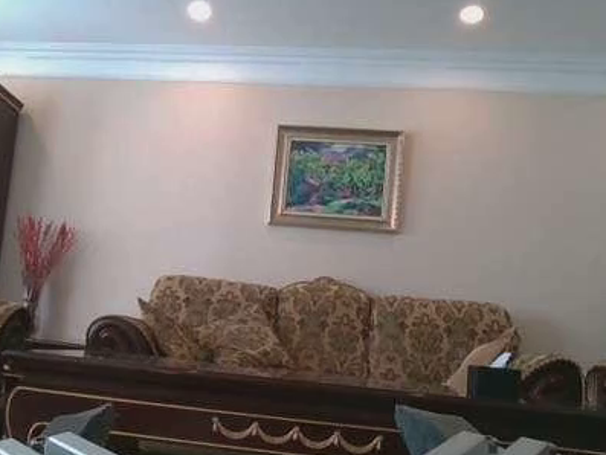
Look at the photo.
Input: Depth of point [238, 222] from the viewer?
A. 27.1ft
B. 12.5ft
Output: B
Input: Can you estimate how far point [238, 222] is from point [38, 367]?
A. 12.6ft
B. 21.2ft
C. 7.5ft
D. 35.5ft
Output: C
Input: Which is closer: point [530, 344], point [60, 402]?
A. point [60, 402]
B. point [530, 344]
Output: A
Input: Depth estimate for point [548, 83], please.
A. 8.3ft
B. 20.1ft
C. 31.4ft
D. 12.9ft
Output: D
